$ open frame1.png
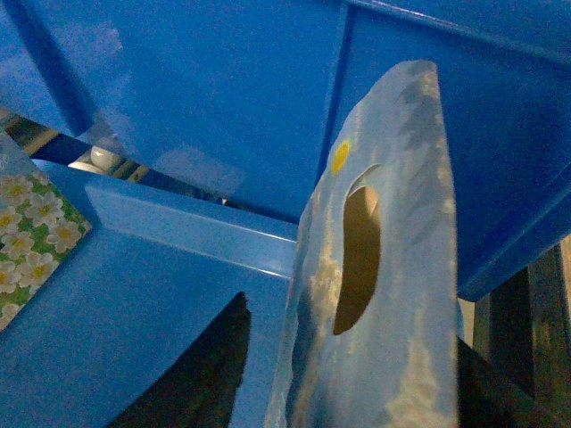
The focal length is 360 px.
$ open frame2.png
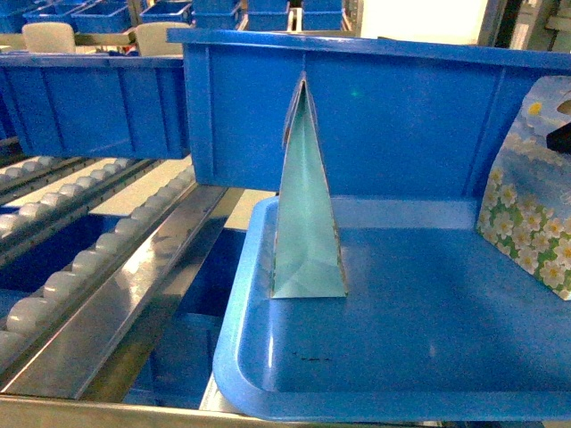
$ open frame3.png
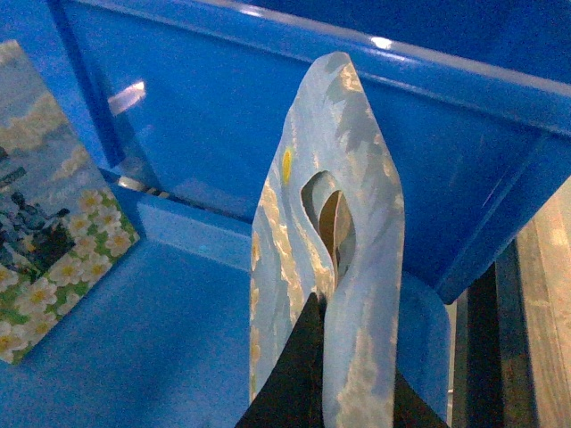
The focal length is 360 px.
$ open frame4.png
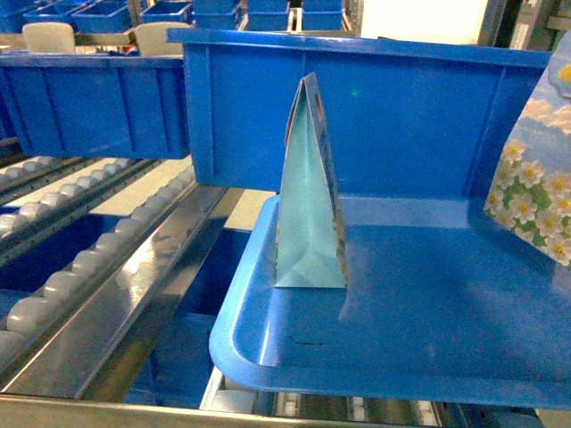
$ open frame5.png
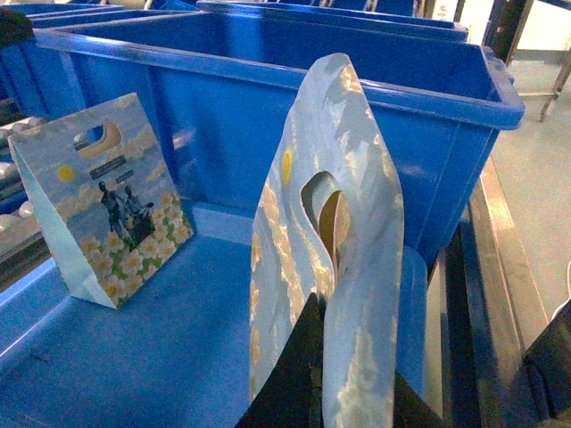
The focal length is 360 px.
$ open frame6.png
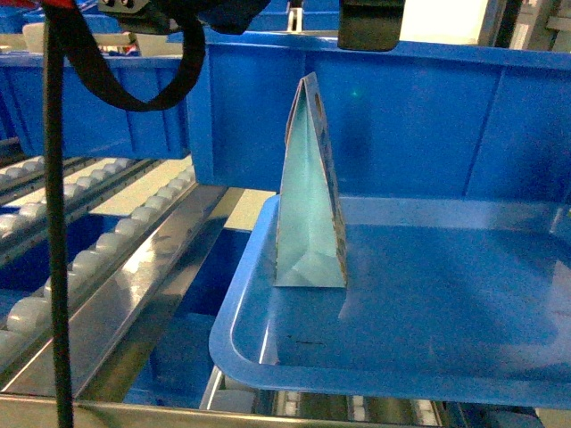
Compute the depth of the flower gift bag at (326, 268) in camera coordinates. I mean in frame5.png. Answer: 3.5 inches.
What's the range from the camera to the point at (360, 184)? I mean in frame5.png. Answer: 2.9 inches.
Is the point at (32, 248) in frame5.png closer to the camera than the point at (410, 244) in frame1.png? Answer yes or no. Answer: No.
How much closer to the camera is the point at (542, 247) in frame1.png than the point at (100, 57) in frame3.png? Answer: 2.9 inches.
